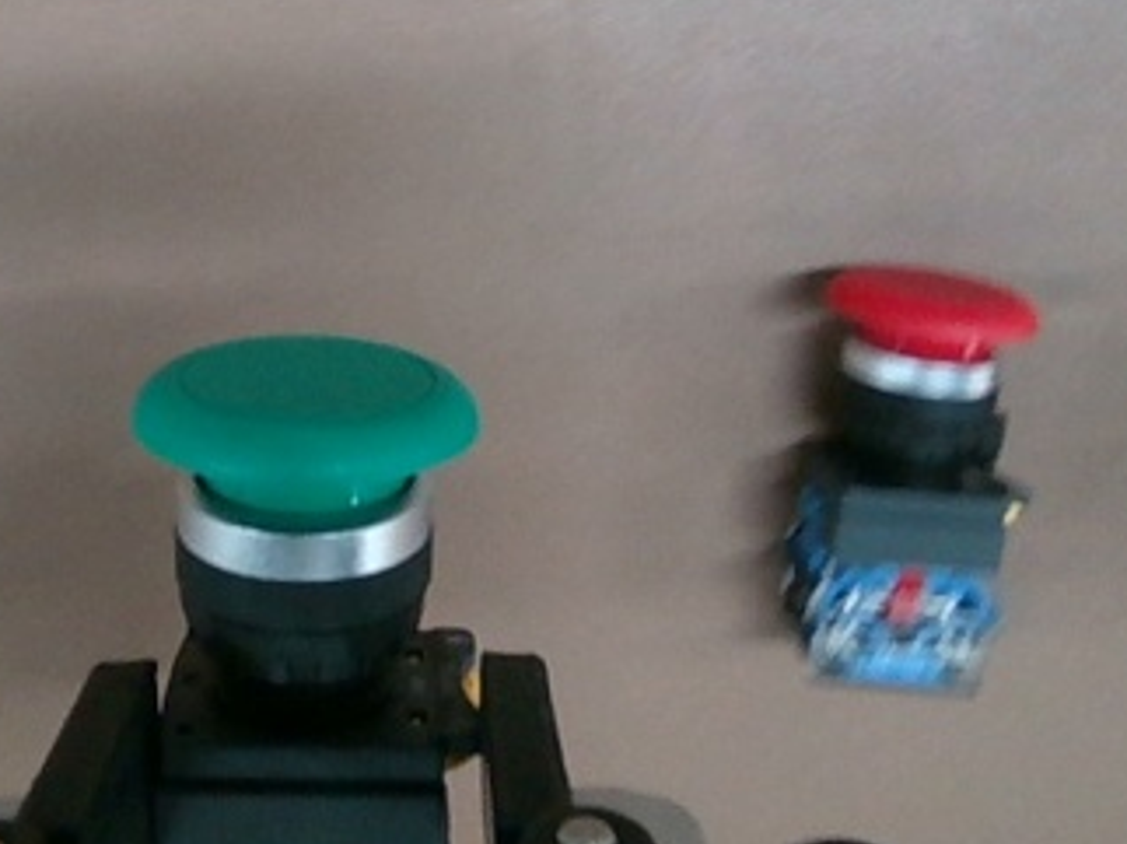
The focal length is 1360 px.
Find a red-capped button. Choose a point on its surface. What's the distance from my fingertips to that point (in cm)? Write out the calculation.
Where the fingertips would meet: pixel (314, 730), depth ≈ 16.4 cm
Red-capped button: pixel (904, 309), depth ≈ 24.7 cm
Forward = object depth - fingertip depth = 24.7 - 16.4 = 8.3 cm
Right of the fingertips ≈ 10.2 cm
Down from the fingertips ≈ -4.6 cm
Total distance = sqrt(forward^2 + right^2 + down^2) = sqrt(8.3^2 + 10.2^2 + (-4.6)^2) = 13.9 cm
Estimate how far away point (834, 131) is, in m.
0.270
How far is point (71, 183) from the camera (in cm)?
27.7
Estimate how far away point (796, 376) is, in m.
0.277
